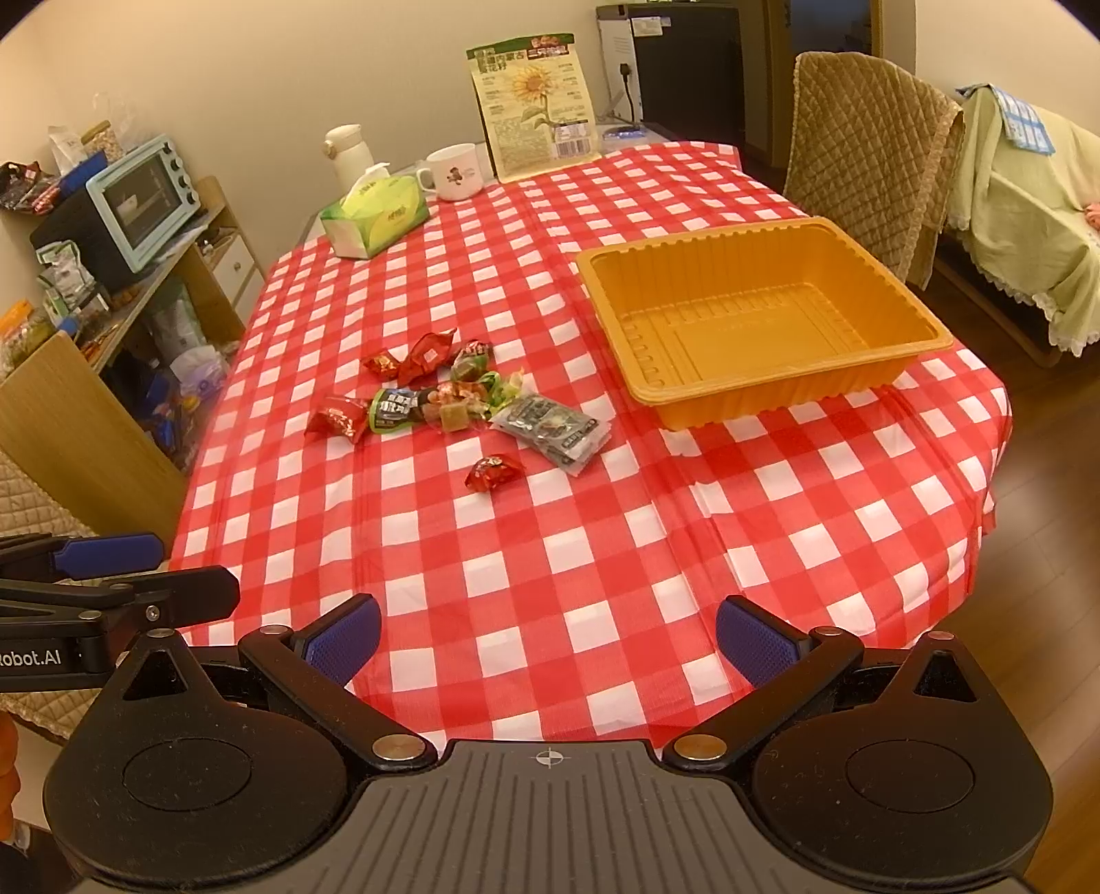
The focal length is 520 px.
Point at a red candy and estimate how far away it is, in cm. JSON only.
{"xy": [494, 470], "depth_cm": 36.9}
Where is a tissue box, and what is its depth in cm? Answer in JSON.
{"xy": [361, 225], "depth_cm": 64.2}
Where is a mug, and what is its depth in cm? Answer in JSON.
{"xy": [452, 169], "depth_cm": 71.6}
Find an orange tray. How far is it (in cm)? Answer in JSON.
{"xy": [731, 321], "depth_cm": 45.0}
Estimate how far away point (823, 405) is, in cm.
37.1
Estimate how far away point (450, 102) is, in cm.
119.1
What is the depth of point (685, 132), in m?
1.078
